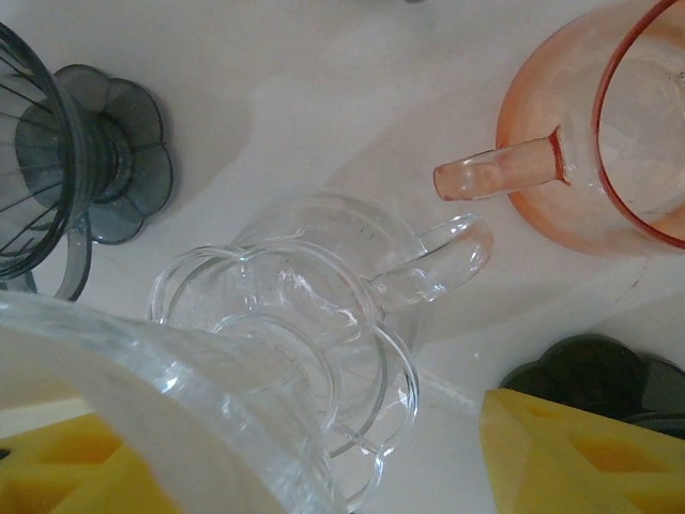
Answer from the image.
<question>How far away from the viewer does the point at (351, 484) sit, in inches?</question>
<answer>9.9 inches</answer>
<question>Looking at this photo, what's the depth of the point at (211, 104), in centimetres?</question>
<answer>22.3 centimetres</answer>
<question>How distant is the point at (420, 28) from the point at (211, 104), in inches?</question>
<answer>4.4 inches</answer>
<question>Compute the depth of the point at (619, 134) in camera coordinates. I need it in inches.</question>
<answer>7.4 inches</answer>
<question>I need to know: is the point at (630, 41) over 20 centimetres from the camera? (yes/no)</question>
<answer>No</answer>
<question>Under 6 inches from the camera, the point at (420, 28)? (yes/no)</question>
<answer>No</answer>
